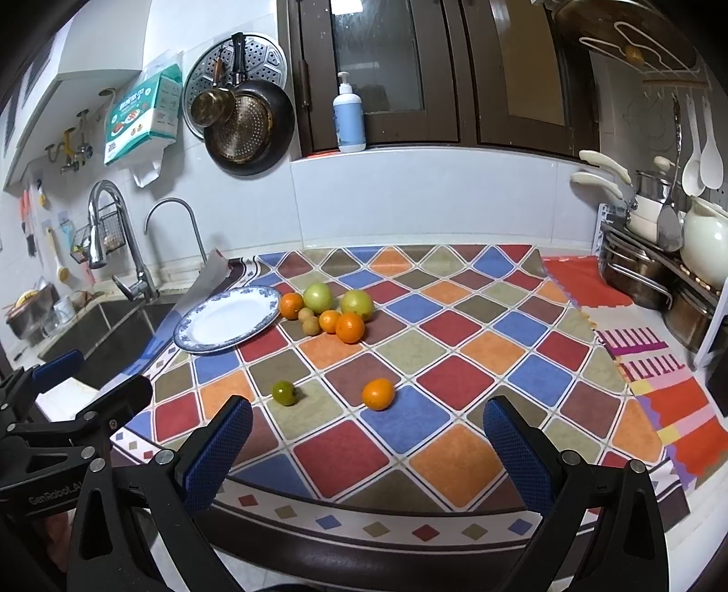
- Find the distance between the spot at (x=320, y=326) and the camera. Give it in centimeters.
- Roughly 40.7 cm.
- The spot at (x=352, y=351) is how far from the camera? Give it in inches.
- Roughly 14.7 in from the viewpoint.
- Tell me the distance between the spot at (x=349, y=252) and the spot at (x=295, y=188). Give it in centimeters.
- Estimated: 19.1 cm.
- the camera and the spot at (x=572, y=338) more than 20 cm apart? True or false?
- true
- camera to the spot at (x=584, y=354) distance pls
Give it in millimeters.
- 304 mm or so.
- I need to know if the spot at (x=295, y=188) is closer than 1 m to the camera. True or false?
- true
